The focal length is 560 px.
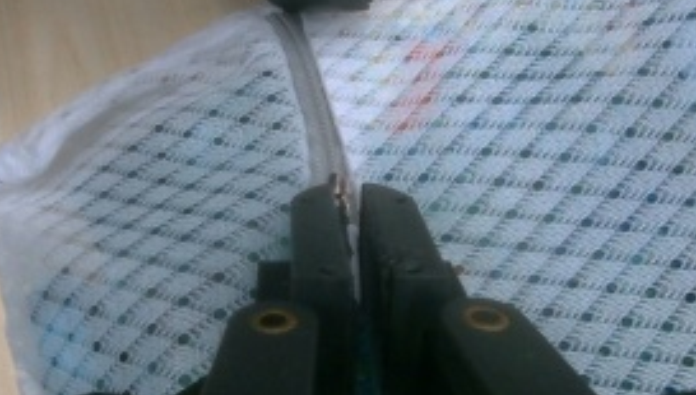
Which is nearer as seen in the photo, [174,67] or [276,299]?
[276,299]

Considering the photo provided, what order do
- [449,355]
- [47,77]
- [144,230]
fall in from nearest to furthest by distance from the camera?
1. [449,355]
2. [144,230]
3. [47,77]

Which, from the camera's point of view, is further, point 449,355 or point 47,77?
point 47,77

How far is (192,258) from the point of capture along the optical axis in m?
0.106

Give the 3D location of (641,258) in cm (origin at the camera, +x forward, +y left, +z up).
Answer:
(12.3, -6.1, -1.3)

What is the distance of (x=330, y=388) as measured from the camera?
7.0 centimetres

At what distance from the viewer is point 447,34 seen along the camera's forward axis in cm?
13.6

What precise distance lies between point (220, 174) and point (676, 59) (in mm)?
106

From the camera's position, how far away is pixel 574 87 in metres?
0.131

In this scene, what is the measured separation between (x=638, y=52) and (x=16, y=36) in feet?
0.532

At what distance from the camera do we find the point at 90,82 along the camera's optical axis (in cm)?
14.5

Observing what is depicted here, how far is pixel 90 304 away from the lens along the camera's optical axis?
0.104 meters

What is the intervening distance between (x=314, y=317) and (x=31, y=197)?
0.092 m

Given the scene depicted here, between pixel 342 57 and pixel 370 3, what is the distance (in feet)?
0.055

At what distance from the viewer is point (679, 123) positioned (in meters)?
0.128

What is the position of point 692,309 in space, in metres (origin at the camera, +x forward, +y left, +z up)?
(0.119, -0.069, -0.023)

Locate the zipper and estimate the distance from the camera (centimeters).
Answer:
[312, 103], 13.1 centimeters

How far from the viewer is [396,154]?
5.19 inches
